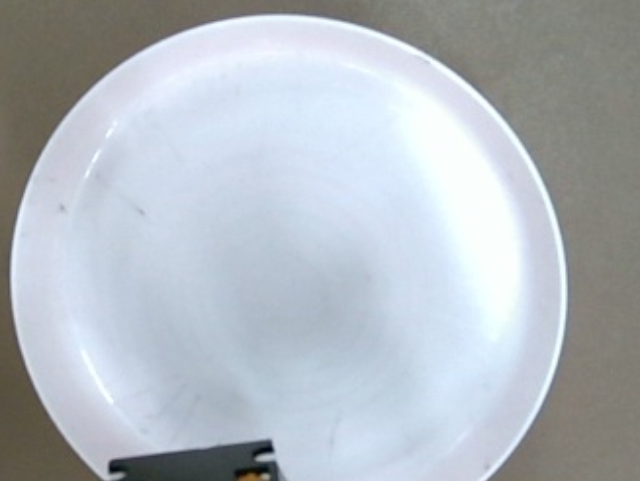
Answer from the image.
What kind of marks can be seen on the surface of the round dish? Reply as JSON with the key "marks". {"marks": "a few small dark scuffs and faint scratches"}
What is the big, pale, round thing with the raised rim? It is a plate or shallow dish.
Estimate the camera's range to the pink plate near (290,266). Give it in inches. about 10.3 in
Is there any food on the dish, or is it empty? The dish is empty, with no food on it.
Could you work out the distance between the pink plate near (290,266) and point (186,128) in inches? about 2.3 in
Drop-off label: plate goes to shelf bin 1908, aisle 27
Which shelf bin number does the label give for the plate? Bin 1908
